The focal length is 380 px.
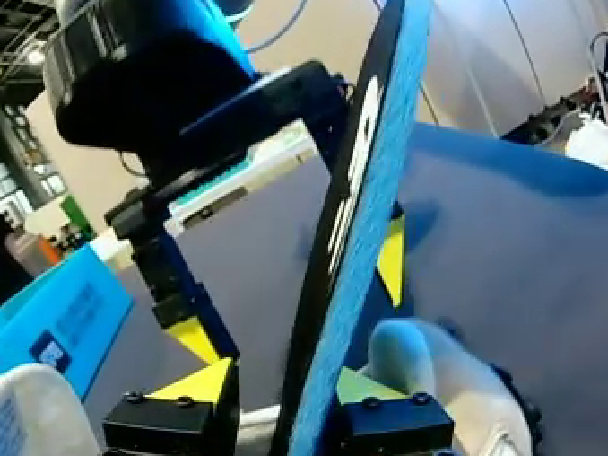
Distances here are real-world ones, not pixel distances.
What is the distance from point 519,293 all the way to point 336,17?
1.95 metres

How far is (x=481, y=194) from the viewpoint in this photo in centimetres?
36.6

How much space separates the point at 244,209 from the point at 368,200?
2.516 feet

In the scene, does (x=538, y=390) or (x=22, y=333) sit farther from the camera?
(x=22, y=333)

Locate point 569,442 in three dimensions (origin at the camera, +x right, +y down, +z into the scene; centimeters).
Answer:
(12.9, 10.3, 12.7)

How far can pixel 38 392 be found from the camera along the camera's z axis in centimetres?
9.5

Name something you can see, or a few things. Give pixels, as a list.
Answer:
- insole (356, 191)

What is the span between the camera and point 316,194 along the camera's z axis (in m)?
0.65

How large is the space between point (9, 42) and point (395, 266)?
794.2 cm

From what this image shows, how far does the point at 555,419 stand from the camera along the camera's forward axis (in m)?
0.14

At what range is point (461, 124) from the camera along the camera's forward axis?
2.01 meters

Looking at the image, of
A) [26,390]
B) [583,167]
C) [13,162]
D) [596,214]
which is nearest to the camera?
[26,390]

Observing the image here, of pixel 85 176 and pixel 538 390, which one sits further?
pixel 85 176

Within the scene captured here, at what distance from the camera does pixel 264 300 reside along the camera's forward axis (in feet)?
1.37

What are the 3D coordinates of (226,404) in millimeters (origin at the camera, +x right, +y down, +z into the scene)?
(-21, 49, 95)

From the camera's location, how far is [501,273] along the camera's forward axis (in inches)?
10.15

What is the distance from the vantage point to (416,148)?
1.928 feet

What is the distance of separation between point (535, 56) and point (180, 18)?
8.282ft
